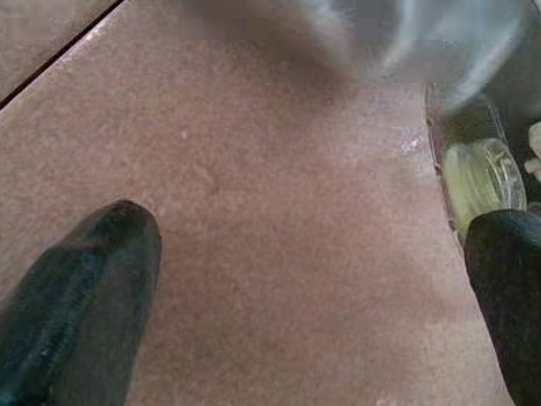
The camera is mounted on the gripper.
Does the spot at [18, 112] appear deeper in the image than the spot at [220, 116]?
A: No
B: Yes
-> A
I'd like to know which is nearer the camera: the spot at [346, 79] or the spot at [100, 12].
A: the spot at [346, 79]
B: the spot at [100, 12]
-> B
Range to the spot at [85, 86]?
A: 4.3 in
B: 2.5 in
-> A
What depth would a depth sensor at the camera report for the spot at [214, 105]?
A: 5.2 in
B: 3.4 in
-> A
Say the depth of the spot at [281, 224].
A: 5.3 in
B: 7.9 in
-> A
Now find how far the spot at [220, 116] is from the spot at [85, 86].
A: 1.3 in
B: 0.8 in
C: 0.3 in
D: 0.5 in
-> A
